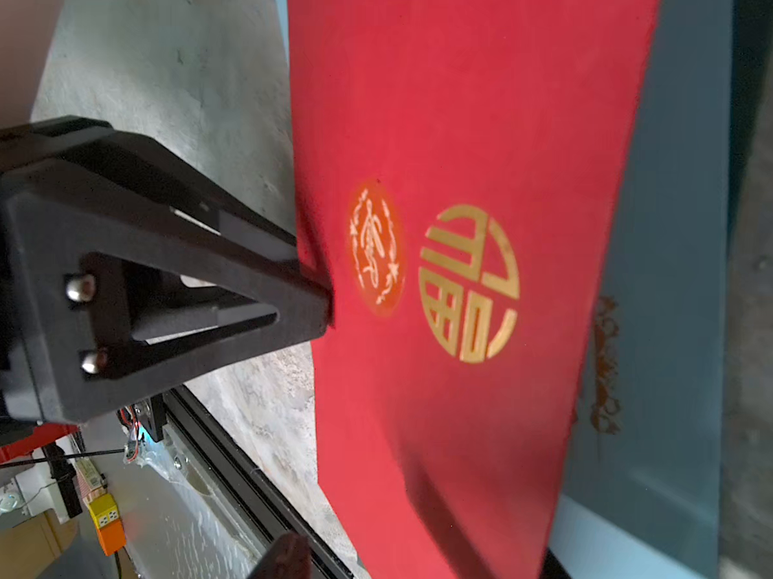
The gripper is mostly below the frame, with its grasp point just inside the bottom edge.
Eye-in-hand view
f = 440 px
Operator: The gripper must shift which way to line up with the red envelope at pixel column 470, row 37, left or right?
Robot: Pretty sure it's right.
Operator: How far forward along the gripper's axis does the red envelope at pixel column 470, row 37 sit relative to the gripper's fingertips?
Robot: 1.9 centimeters forward.
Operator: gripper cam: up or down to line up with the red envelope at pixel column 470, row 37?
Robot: I'd say up.
